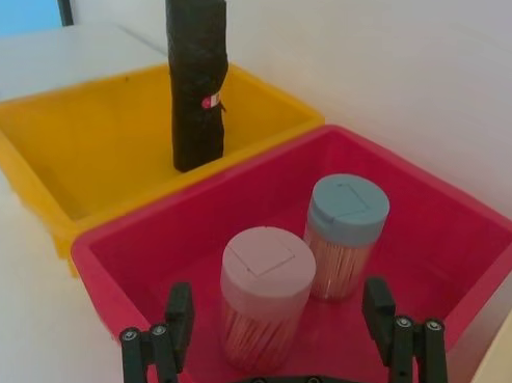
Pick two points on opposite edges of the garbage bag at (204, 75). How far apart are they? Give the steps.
True size ≈ 4.4 cm
Opposite edges: (171, 77), (226, 75)
Apparent size = √((226 - 171)² + (77 - 75)²) = 55 px
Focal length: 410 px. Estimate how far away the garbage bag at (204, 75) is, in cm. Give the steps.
Distance from the camera = focal length × true size / apparent size = 410 × 4.4 / 55 = 32.8 cm
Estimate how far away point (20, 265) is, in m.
0.291
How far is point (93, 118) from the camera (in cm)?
37.8
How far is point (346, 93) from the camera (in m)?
0.398
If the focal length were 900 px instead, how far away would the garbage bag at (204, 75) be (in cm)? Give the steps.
Distance from the camera = focal length × true size / apparent size = 900 × 4.4 / 55 = 72.0 cm
